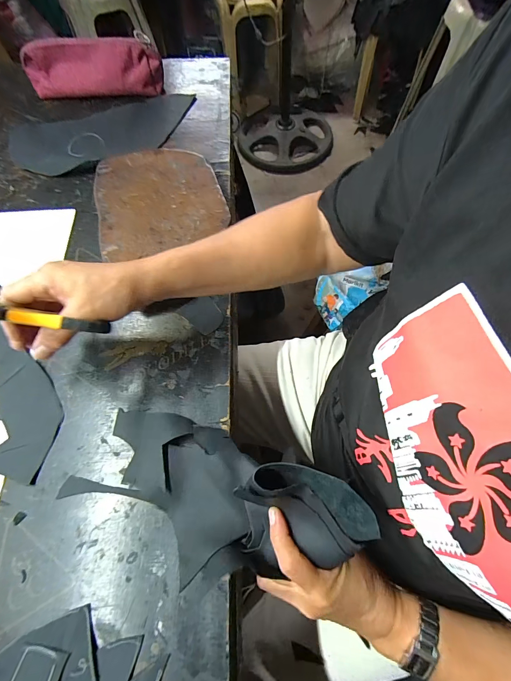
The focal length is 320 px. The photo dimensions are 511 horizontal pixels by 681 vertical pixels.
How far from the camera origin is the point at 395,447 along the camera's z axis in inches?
9.04

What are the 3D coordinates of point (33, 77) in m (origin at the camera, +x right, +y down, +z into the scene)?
(-0.396, -0.469, 0.609)

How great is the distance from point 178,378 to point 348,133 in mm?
1695

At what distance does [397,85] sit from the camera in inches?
61.90

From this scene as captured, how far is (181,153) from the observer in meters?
0.505

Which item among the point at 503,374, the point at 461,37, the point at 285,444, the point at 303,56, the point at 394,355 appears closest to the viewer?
the point at 503,374

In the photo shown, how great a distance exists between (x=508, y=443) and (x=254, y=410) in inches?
12.57

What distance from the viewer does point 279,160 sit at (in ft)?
5.114

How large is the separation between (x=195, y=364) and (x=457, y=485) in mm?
275

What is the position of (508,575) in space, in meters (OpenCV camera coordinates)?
(0.143, 0.133, 0.168)

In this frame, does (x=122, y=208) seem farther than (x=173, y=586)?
Yes

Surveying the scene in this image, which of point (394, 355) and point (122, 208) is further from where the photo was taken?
point (122, 208)

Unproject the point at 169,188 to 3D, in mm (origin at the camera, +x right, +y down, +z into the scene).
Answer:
(-122, -216, 473)

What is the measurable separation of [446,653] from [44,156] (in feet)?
2.665

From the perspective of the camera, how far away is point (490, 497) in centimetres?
17.6

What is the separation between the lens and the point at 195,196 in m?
0.466

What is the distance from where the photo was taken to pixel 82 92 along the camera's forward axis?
0.601 metres

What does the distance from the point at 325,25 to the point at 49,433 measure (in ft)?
6.678

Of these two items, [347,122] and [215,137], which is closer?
[215,137]

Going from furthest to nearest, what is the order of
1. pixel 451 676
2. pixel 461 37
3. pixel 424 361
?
pixel 461 37
pixel 451 676
pixel 424 361

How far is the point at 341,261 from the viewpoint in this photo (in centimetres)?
35.4

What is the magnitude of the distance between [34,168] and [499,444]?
69.9 centimetres

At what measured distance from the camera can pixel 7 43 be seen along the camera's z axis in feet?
5.069
